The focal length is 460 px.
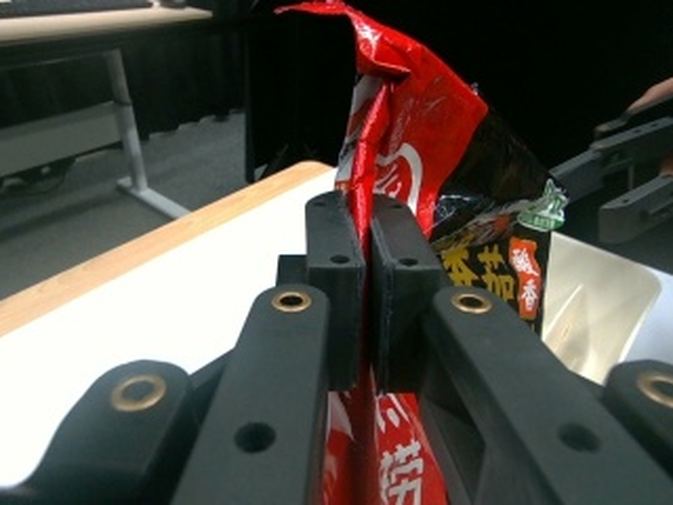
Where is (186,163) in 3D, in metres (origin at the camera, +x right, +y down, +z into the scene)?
(-0.731, -0.434, 2.194)

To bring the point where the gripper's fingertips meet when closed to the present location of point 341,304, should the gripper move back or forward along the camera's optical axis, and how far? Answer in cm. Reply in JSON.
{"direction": "back", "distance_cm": 2.4}

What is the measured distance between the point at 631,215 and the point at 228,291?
0.330m

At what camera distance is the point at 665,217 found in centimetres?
24.0

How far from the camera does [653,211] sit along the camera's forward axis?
23.7cm

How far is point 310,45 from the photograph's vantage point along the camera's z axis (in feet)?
4.701

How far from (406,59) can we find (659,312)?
468 mm

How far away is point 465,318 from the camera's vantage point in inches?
2.78

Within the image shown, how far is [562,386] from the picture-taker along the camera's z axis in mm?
56

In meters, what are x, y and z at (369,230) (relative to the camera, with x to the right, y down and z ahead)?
(0.007, -0.005, 0.100)

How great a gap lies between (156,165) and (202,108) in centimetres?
60.3

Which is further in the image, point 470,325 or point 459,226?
point 459,226

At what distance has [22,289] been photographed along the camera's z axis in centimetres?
140.5

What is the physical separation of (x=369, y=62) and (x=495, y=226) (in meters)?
0.083

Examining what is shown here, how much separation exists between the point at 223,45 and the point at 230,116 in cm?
40.8

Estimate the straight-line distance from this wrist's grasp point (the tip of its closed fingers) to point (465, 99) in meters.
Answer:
0.054

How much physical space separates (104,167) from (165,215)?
602mm

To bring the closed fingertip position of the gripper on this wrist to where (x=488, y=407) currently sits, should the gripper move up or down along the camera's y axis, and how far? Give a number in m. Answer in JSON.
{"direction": "down", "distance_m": 0.024}

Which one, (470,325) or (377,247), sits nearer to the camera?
(470,325)

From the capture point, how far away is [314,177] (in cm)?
65.9

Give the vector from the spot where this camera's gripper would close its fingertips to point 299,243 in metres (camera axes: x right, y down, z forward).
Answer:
(-0.044, -0.006, 0.408)

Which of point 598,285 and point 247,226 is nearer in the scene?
point 598,285

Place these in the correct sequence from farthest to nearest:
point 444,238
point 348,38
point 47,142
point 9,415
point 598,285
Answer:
1. point 47,142
2. point 348,38
3. point 598,285
4. point 9,415
5. point 444,238

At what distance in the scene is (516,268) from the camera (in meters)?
0.170

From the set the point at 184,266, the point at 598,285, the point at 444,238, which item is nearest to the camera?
the point at 444,238

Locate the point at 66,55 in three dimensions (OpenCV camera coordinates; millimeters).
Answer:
(-615, -447, 1013)

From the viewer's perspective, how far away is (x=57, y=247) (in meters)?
1.596
